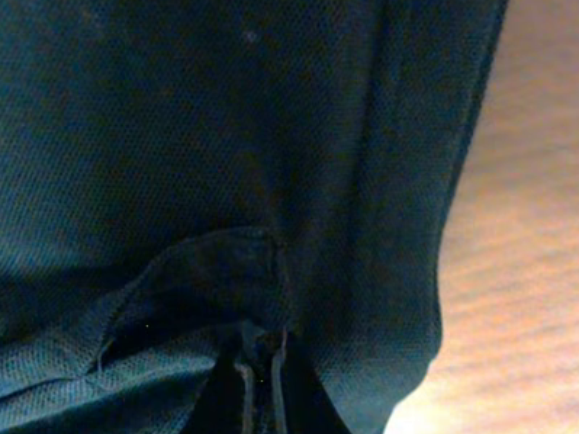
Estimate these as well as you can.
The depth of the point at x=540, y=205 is 110 millimeters.
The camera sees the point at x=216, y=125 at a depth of 93 millimeters.
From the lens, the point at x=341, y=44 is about 88 millimeters away.
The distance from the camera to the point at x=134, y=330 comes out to 106 millimeters.
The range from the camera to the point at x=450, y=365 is 126 millimeters.
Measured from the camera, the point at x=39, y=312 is 102 millimeters away.
